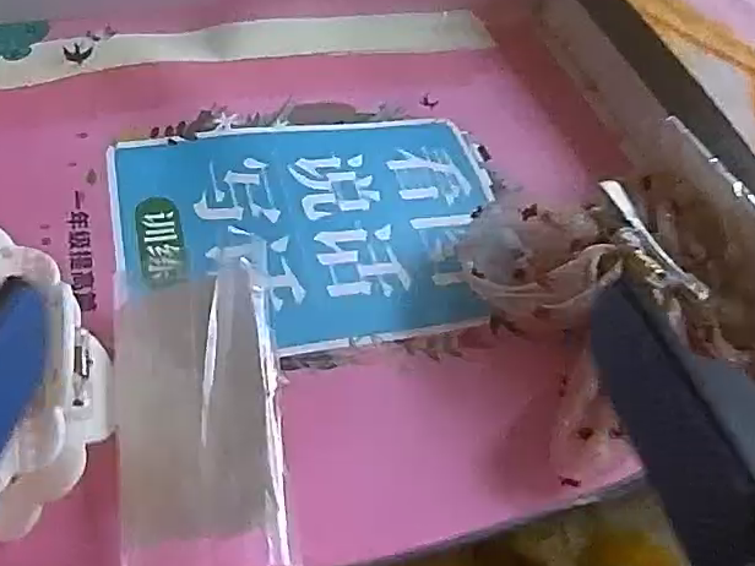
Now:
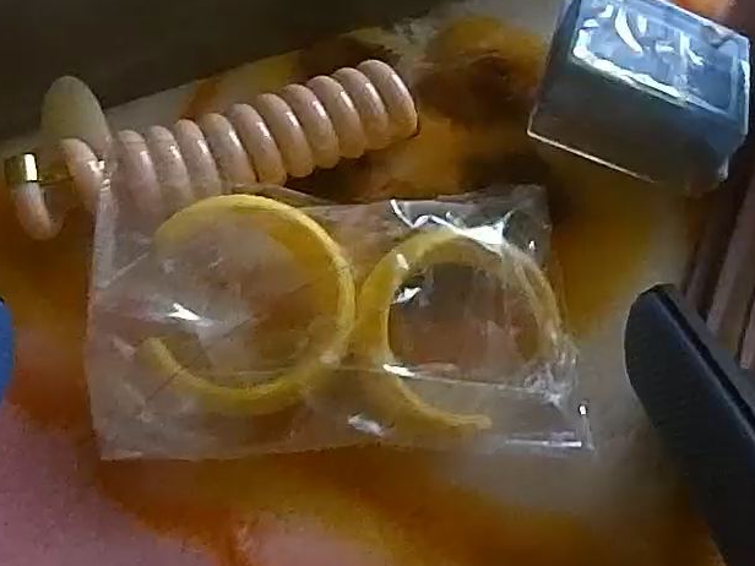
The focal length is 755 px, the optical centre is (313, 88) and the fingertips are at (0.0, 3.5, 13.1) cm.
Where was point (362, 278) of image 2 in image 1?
out of view
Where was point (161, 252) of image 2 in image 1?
out of view
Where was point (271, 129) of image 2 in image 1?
out of view
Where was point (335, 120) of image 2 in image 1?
out of view
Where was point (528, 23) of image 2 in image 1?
[666, 541]
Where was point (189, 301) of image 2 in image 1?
out of view
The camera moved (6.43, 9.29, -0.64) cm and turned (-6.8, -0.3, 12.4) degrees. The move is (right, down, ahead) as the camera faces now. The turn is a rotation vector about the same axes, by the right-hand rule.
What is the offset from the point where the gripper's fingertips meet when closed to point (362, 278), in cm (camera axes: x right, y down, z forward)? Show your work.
In image 1: out of view, so can't triangulate
Depth ~ 11.9 cm
Right of the camera = (x - centre x) * depth / focal length = (362 - 313) * 11.9 / 755 = 0.8 cm
Down from the camera = (y - centre y) * depth / focal length = (278 - 88) * 11.9 / 755 = 3.0 cm
From the fingertips = (right, down, depth) - fingertips = (0.8, 3.0, 11.9) - (0.0, 3.5, 13.1) = (0.8, -0.5, -1.2) cm
Would closing now pinch that exact spot? yes
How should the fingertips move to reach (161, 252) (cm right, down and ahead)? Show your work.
In image 1: out of view, so can't triangulate
Depth ~ 11.9 cm
Right of the camera ~ -2.5 cm
Down from the camera ~ 2.7 cm
From the fingertips = (right, down, depth) - fingertips = (-2.5, 2.7, 11.9) - (0.0, 3.5, 13.1) = (-2.5, -0.8, -1.2) cm
Would closing now pinch that exact spot? maybe
